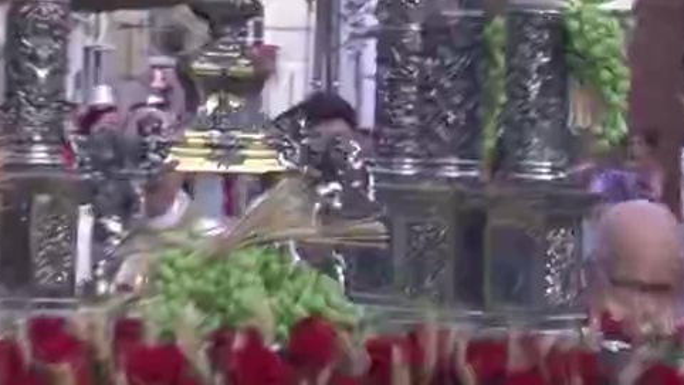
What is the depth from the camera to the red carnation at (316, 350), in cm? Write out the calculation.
Edges: (312, 316), (312, 377)
Actual size parallel to the image plane ≈ 14.5 cm
Size in pixels = 377 - 316 = 61 px
Focal length ≈ 3160 px
Distance from the camera = focal length · actual size / size in pixels = 3160 · 14.5 / 61 = 751.1 cm
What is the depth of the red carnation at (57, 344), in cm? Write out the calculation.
Edges: (31, 319), (85, 379)
Actual size parallel to the image plane ≈ 19.2 cm
Size in pixels = √((85 - 31)² + (379 - 319)²) = 81 px
Distance from the camera = focal length · actual size / size in pixels = 3160 · 19.2 / 81 = 749.0 cm
